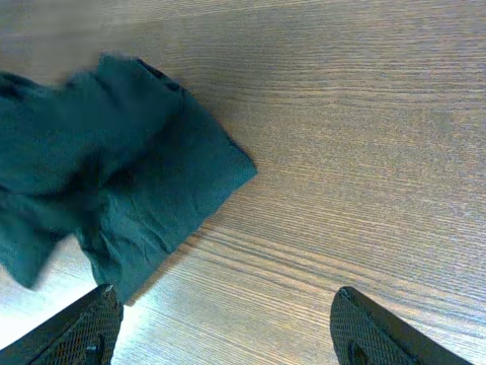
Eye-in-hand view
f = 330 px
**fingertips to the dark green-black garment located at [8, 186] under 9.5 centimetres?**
no

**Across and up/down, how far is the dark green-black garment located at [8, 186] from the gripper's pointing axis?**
15.9 centimetres left; 3.1 centimetres down

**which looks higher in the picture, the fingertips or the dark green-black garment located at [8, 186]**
the dark green-black garment located at [8, 186]

